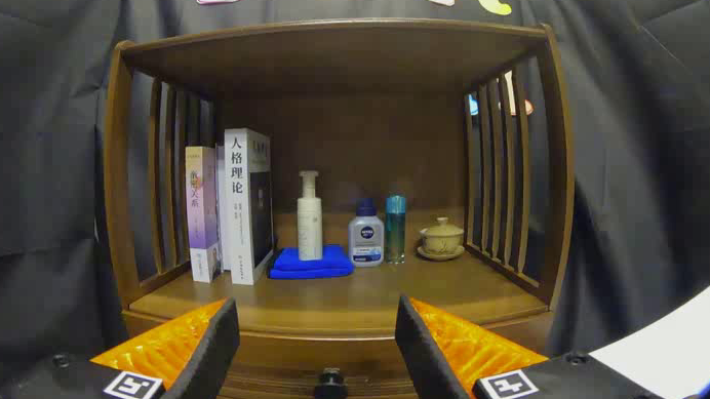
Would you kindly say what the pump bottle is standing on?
A folded cloth
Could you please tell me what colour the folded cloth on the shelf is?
Bright blue
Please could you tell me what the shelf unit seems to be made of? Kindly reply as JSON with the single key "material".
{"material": "wood"}
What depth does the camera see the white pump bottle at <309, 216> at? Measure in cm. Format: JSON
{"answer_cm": 58}
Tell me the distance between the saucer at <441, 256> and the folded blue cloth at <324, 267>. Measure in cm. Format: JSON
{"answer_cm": 22}
